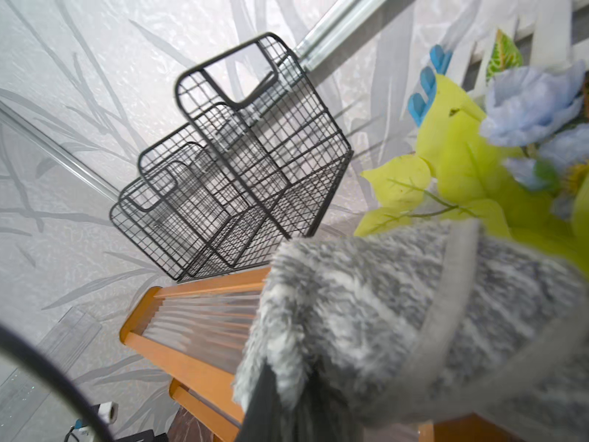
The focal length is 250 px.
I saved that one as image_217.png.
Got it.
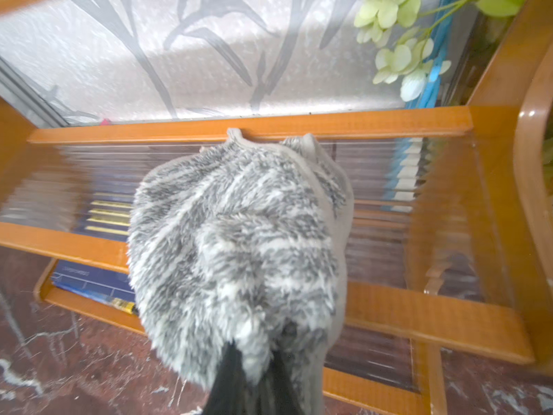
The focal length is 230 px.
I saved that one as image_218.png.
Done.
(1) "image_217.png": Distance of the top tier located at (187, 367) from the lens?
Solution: In camera coordinates, the top tier located at (187, 367) has a depth of 22.2 centimeters.
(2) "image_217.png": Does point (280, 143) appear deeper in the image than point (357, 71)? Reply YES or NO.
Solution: YES.
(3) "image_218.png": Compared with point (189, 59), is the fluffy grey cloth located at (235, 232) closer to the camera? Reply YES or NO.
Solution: YES.
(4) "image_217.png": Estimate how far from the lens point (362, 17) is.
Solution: Relative to the camera, point (362, 17) sits at a depth of 24.8 centimeters.
